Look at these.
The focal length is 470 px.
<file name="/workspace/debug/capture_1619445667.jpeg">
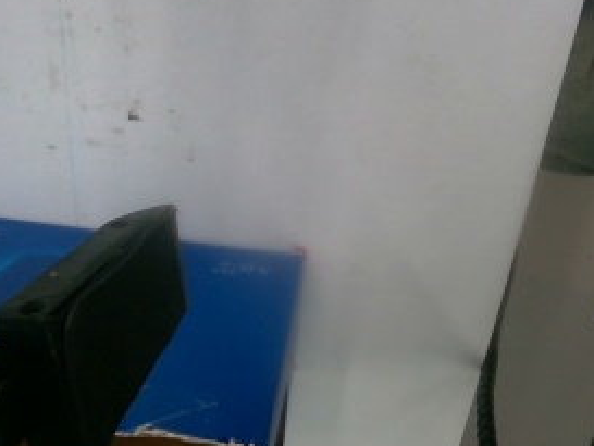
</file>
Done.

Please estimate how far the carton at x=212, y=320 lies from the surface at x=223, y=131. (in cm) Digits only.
11.8
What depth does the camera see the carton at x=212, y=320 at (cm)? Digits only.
25.3
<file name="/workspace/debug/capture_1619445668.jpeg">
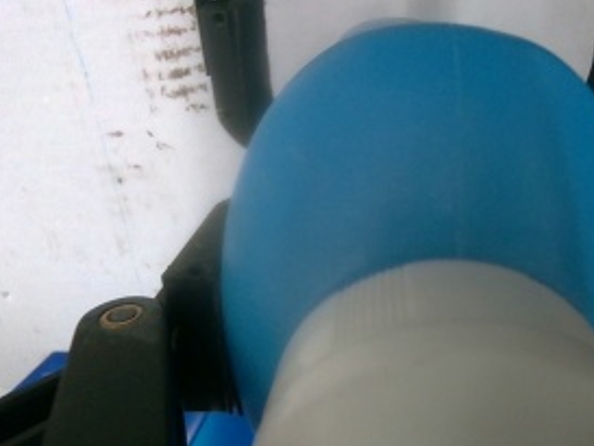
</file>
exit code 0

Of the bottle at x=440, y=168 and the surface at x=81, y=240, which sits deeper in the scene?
surface at x=81, y=240
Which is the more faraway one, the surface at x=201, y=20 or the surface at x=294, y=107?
surface at x=201, y=20
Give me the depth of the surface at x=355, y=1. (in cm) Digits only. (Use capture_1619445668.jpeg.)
25.5
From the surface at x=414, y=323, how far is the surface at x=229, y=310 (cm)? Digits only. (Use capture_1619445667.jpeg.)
14.5
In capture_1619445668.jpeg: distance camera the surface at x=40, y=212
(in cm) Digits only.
35.2
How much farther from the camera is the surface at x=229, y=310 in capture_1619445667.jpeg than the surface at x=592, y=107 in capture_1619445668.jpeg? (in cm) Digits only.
18.4
